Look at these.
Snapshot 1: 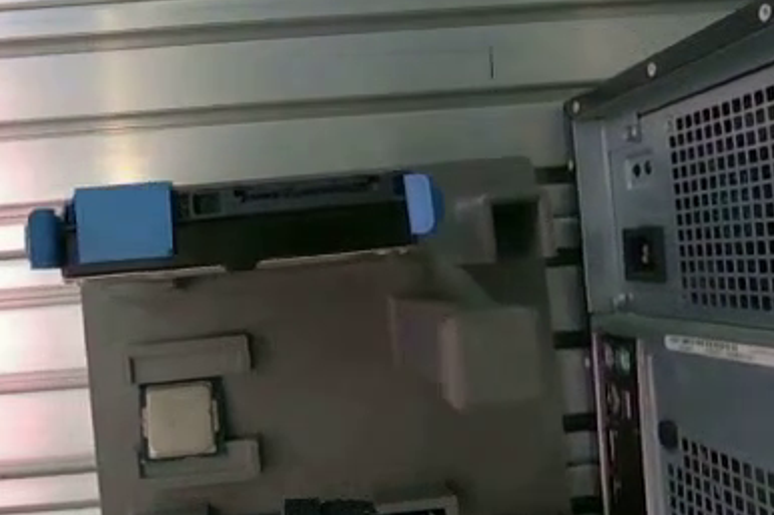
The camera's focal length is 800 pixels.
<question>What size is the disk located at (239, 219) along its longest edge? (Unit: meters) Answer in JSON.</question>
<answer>{"value_m": 0.111}</answer>
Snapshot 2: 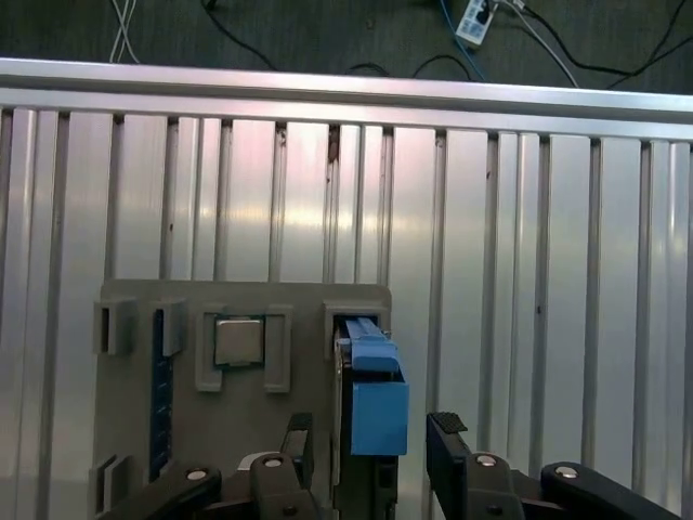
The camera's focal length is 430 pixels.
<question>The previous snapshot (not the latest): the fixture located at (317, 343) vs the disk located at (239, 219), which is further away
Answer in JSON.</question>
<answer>{"value": "fixture"}</answer>
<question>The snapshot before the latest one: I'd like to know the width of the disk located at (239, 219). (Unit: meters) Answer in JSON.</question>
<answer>{"value_m": 0.024}</answer>
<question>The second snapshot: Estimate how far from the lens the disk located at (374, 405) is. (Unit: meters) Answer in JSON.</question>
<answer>{"value_m": 0.156}</answer>
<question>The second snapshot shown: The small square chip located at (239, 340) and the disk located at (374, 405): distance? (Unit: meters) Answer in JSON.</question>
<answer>{"value_m": 0.163}</answer>
